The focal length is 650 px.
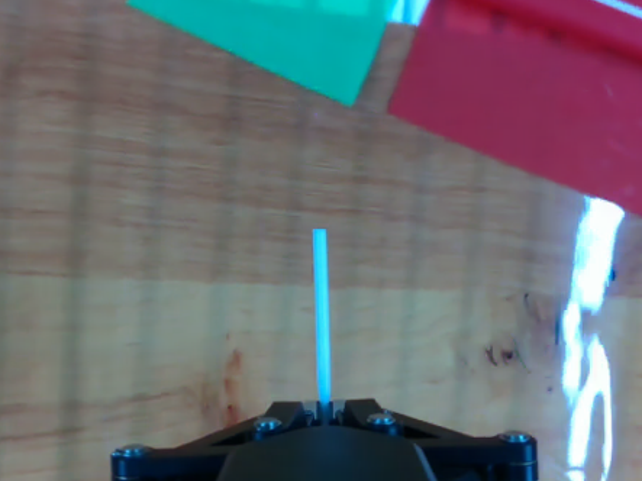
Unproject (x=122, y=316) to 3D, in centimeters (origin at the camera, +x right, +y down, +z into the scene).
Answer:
(-11.5, 4.4, 38.0)

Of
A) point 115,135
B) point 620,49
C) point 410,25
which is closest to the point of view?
point 115,135

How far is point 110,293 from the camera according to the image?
37.8 cm

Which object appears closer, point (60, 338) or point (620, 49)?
point (60, 338)

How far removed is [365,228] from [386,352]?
0.081 m

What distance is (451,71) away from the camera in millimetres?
411

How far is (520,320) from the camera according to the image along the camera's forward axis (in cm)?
43.3

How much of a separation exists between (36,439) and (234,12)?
0.884ft

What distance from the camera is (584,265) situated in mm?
440

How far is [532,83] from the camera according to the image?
0.423 m

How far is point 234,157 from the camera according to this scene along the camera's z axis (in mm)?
386

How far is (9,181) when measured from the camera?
0.362m

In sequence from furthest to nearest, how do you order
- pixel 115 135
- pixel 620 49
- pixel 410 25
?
pixel 620 49 → pixel 410 25 → pixel 115 135

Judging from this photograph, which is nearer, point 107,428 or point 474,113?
point 107,428

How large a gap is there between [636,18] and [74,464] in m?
0.448

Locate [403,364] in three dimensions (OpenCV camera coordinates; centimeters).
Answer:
(5.3, 7.9, 41.8)

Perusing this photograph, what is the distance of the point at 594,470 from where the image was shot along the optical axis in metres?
0.452

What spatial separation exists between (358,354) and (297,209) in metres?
0.099

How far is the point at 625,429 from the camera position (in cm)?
45.5

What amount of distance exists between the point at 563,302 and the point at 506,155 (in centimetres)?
10.6

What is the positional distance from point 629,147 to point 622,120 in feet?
0.060

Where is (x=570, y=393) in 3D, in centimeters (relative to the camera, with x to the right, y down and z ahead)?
(17.0, 10.4, 44.4)
